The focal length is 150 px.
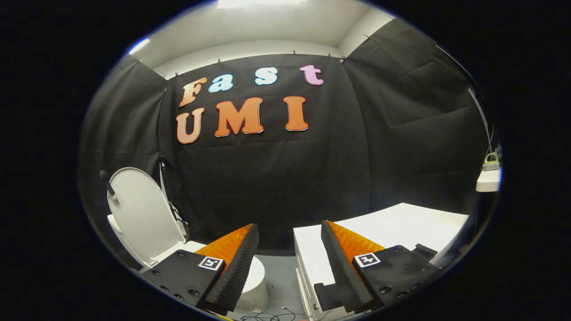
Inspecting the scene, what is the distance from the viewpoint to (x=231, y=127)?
1.102 m

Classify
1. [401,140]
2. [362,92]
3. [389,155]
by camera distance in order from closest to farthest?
[401,140] < [389,155] < [362,92]

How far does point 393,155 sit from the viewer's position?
89.1 centimetres

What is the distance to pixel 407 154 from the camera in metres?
0.776

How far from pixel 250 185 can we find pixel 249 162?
215 mm

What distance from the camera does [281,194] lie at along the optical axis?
1161 millimetres

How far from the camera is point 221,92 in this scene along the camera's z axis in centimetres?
111.3

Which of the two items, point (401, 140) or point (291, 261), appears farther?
point (291, 261)

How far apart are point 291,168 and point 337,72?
1225mm

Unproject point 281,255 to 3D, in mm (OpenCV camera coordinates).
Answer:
(-82, 1000, 1177)

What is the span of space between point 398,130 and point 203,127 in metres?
1.585

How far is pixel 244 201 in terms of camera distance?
1162 mm

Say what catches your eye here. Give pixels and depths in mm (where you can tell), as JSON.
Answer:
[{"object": "black cloth wall", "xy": [276, 179], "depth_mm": 1146}, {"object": "toilet lid", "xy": [143, 213]}, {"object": "white table", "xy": [401, 222]}]

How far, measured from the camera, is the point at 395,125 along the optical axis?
83.1 centimetres

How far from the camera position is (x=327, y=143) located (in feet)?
3.772

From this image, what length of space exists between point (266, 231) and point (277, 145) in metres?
0.878

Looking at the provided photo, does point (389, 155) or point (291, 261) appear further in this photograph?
point (291, 261)

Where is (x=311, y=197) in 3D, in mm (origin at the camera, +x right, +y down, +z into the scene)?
(172, 290, 1166)
